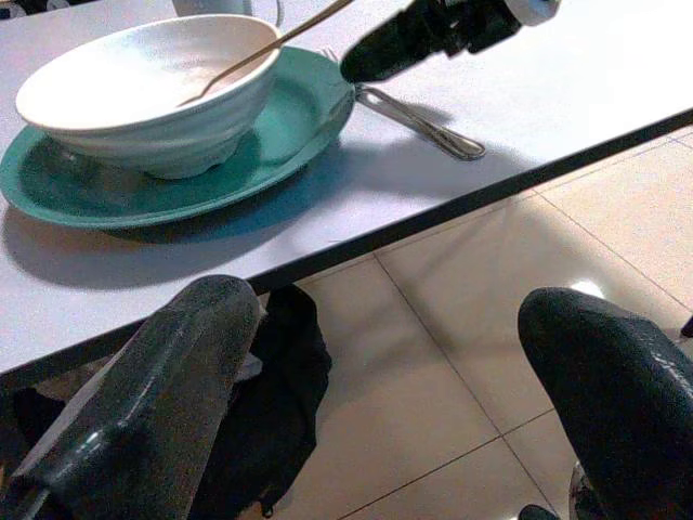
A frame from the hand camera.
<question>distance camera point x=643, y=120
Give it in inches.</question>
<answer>10.4 inches</answer>
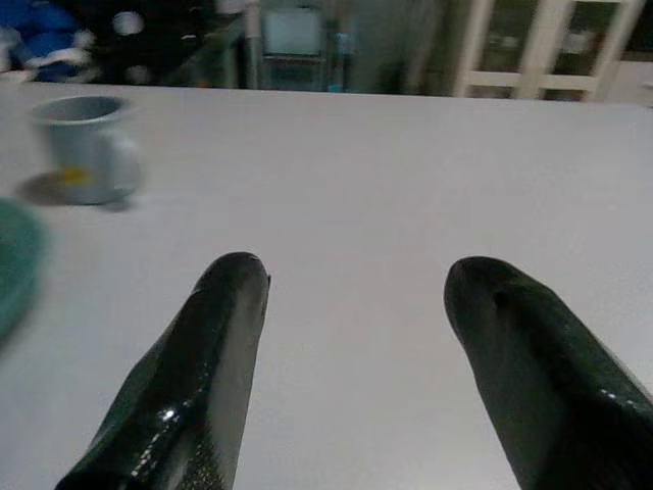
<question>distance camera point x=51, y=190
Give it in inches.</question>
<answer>14.6 inches</answer>
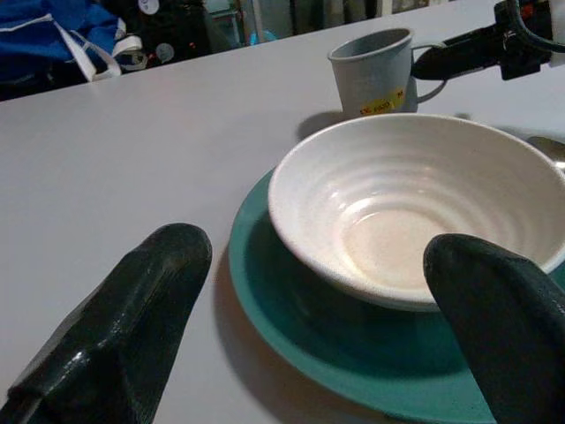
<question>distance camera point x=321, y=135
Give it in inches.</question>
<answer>9.6 inches</answer>
